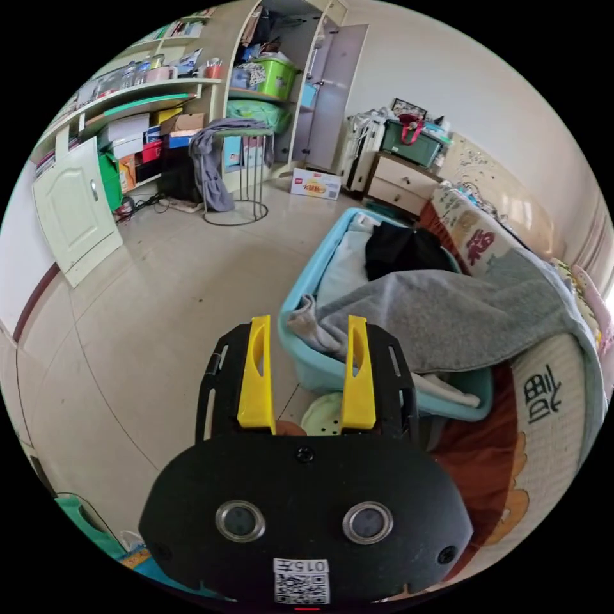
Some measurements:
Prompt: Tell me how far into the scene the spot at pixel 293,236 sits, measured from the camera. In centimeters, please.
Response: roughly 161.1 centimeters

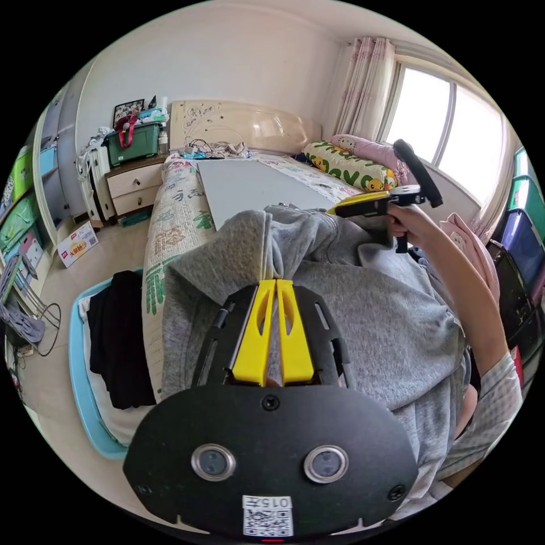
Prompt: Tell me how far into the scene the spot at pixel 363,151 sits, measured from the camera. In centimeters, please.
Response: roughly 179.2 centimeters

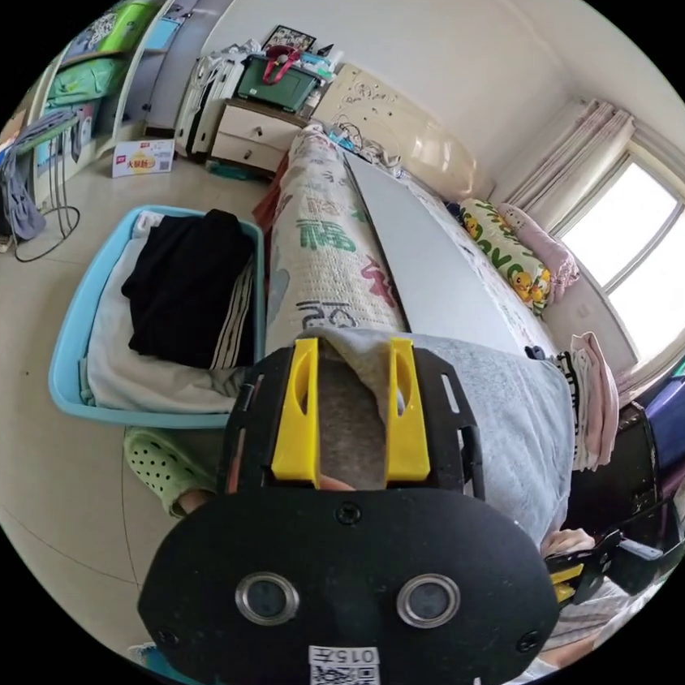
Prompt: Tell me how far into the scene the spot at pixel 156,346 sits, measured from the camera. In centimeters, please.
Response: roughly 55.6 centimeters

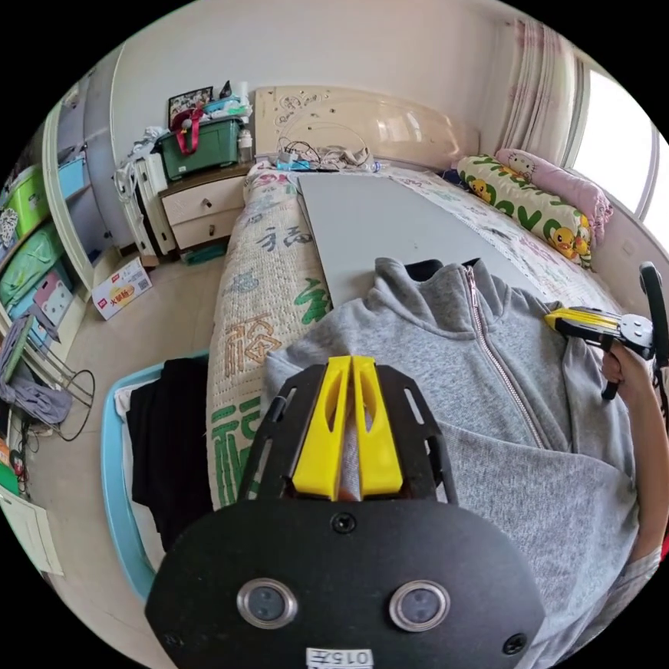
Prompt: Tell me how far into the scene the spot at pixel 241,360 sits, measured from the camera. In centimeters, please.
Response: roughly 38.2 centimeters

